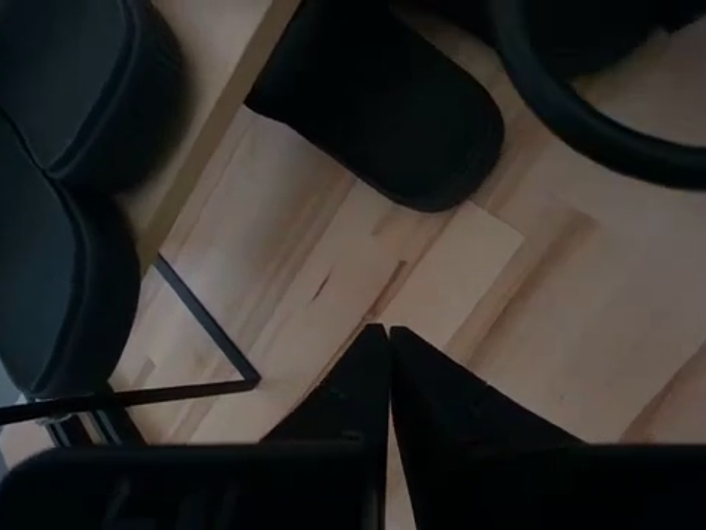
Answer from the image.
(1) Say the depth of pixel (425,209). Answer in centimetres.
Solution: About 28.0 centimetres.
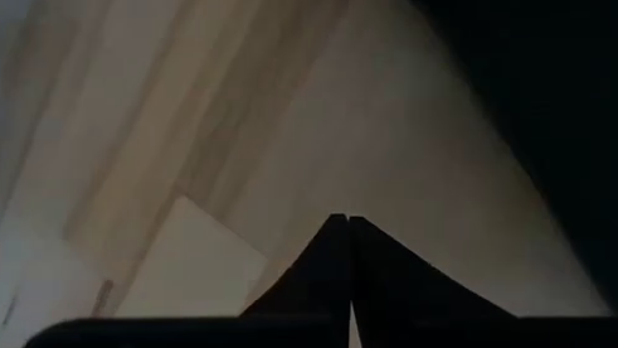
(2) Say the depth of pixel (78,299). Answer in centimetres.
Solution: About 16.6 centimetres.
